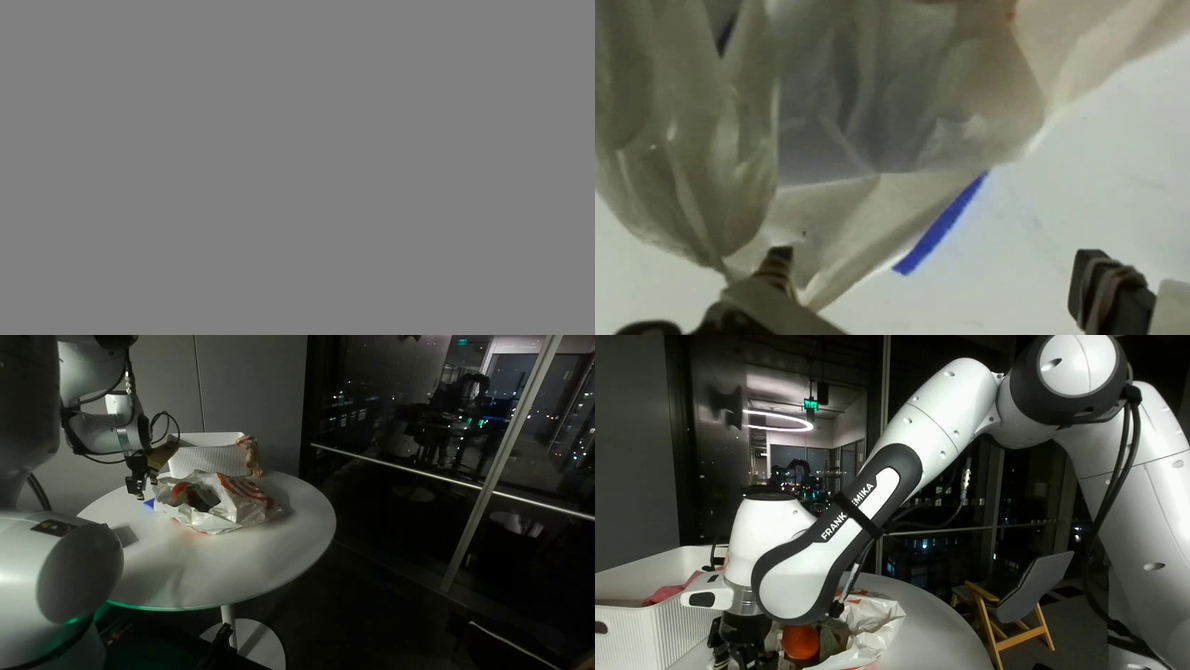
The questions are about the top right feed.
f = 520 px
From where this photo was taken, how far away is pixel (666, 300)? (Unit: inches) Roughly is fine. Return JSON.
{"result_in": 10}
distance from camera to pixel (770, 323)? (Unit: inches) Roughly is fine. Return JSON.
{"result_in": 4}
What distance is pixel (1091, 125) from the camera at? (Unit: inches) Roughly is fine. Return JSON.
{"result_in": 8}
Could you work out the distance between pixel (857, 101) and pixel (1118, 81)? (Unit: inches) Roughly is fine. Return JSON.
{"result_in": 4}
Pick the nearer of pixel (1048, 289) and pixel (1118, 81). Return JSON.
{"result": "pixel (1118, 81)"}
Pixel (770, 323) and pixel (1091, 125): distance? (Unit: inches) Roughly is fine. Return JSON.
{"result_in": 6}
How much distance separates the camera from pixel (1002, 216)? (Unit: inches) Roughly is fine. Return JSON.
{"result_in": 9}
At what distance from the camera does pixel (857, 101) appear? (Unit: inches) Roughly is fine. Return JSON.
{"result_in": 7}
